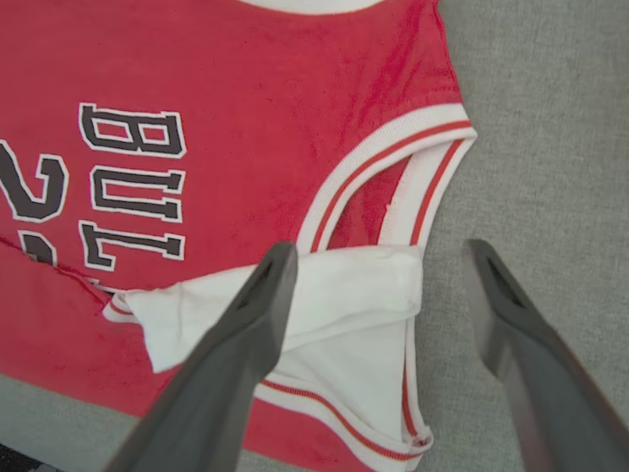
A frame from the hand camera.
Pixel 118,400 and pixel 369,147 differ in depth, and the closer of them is pixel 369,147.
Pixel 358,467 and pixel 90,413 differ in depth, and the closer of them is pixel 358,467.
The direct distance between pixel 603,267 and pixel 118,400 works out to 25.2 centimetres.
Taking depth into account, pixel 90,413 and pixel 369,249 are 18.5 centimetres apart.
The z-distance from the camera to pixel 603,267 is 16.8 centimetres.
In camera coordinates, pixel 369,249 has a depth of 18.1 centimetres.
